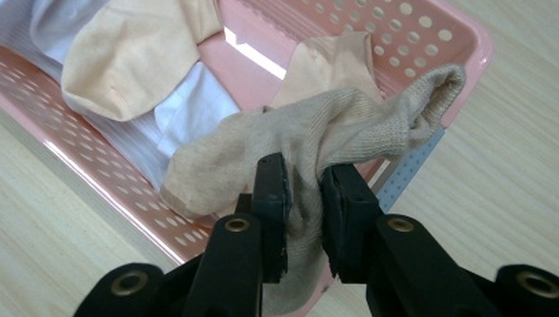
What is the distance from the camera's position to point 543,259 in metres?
0.231

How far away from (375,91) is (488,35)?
0.079 metres

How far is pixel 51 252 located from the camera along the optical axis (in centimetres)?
22.7

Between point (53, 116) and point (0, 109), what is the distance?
0.100m

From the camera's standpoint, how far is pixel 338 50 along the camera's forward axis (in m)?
0.244

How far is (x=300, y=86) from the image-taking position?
0.249m

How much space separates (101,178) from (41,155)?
127mm

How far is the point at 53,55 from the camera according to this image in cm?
23.7

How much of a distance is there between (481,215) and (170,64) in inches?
10.80

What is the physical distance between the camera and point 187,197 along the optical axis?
188 mm

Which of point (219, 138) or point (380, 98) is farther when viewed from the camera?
point (380, 98)

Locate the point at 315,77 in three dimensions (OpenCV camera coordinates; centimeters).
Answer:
(3.0, -6.7, 24.9)

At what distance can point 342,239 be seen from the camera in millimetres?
75

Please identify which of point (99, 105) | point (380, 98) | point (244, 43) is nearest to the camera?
point (99, 105)

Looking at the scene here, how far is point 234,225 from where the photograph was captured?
0.232ft

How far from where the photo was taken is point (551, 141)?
249mm

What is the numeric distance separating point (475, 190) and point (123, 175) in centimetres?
26.4

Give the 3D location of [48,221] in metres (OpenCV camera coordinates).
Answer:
(-0.181, 0.049, 0.231)

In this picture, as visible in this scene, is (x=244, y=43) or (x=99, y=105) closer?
(x=99, y=105)

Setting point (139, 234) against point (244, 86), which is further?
point (244, 86)

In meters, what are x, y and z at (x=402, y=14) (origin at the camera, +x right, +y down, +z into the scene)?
(0.081, -0.095, 0.197)

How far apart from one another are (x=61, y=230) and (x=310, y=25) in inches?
10.38

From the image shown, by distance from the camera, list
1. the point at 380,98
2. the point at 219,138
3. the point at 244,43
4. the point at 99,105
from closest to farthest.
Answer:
the point at 219,138
the point at 99,105
the point at 380,98
the point at 244,43
